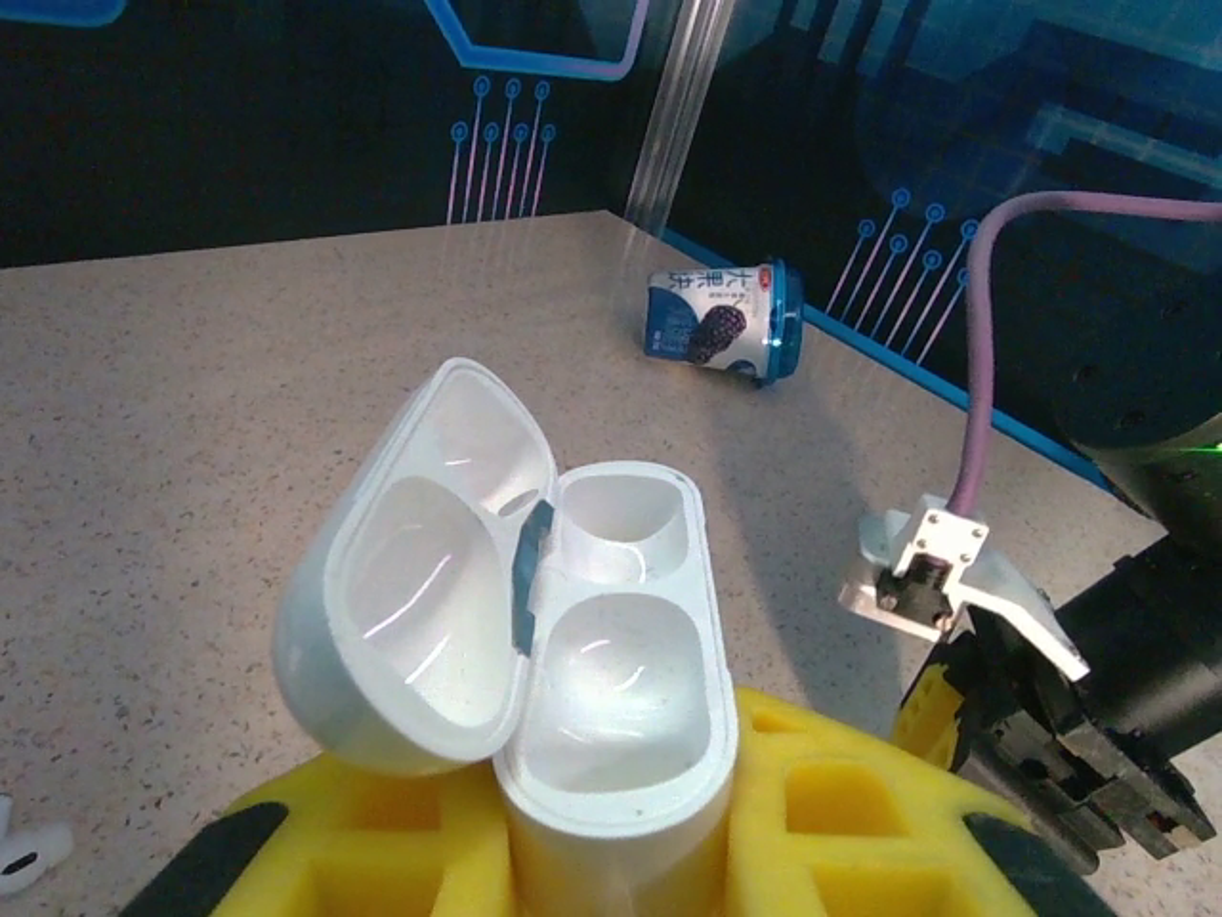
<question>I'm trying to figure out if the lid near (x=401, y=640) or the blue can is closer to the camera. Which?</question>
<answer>The lid is closer.</answer>
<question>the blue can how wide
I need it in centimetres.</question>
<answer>The blue can: about 7.5 cm.</answer>
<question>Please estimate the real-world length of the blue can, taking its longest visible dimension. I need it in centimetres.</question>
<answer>My estimate is 11.2 cm.</answer>
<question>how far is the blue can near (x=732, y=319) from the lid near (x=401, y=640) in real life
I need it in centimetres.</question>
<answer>Around 51.4 cm, point to point.</answer>
